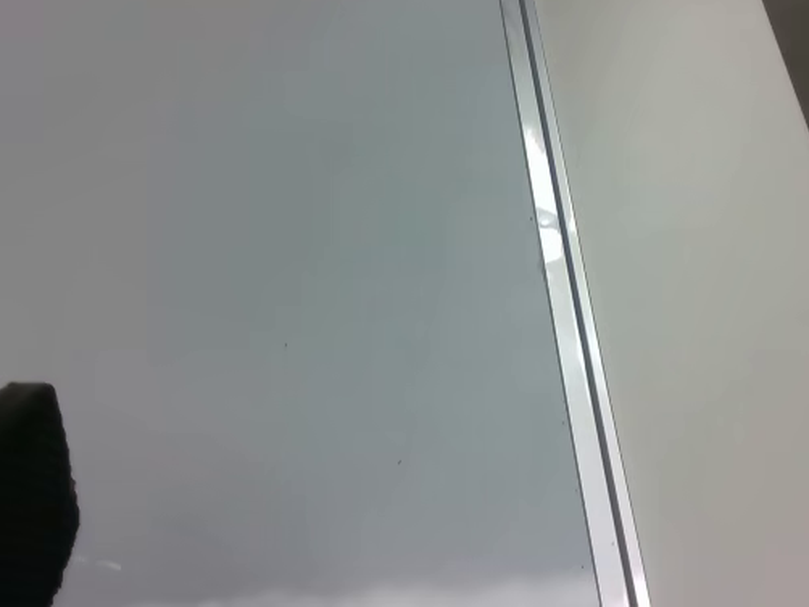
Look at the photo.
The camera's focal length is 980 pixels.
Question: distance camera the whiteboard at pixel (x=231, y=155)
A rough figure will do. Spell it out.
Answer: Four hundred eighty-nine millimetres.

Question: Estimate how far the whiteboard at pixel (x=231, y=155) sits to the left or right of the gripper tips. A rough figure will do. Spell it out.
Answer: Left one hundred five millimetres.

